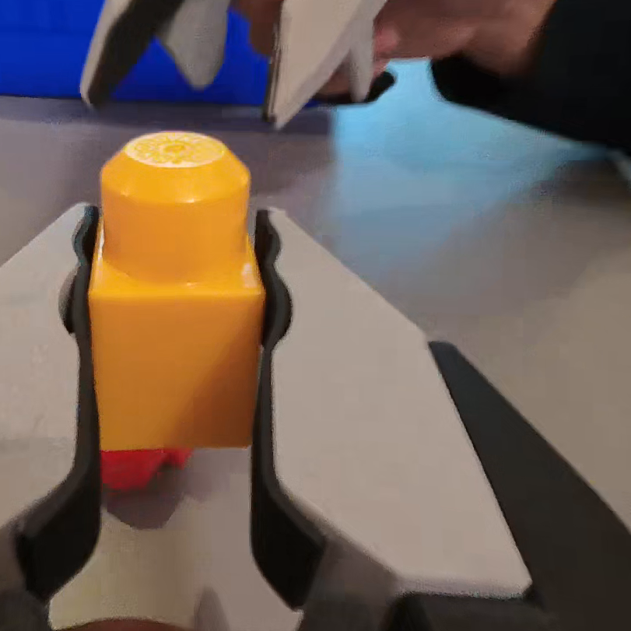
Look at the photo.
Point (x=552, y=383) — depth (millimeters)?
272 millimeters
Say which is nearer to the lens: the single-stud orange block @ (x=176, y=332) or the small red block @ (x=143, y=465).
The single-stud orange block
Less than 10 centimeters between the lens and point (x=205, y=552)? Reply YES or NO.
NO
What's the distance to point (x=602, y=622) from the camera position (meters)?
0.069 meters
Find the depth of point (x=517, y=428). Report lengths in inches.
3.5 inches
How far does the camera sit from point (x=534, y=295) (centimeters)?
31.1 centimeters
